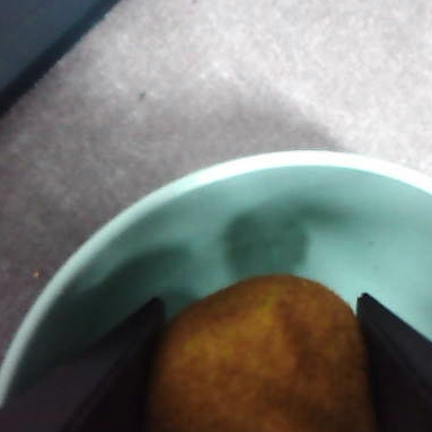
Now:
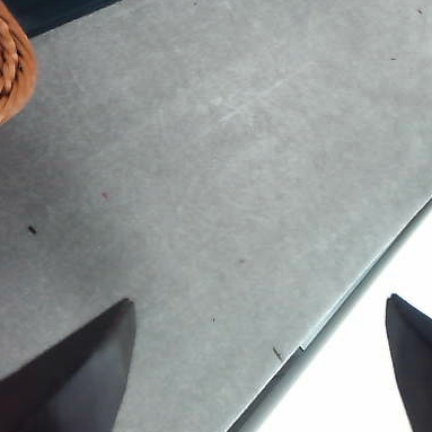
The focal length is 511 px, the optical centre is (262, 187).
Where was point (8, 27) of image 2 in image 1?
out of view
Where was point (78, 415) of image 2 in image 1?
on the gripper
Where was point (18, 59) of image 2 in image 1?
out of view
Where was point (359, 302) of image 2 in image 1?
out of view
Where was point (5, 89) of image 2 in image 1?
out of view
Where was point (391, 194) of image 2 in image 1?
out of view
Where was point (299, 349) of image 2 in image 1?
out of view
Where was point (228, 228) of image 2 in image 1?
out of view
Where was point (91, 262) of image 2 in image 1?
out of view
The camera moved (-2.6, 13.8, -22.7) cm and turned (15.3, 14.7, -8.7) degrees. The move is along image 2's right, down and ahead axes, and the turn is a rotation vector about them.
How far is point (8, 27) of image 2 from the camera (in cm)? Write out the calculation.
Match in image 1: out of view, so can't triangulate
Estimated depth: about 24.0 cm
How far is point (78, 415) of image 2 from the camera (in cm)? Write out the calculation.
Match in image 1: it moves with the camera, so can't triangulate
Estimated depth: about 9.2 cm
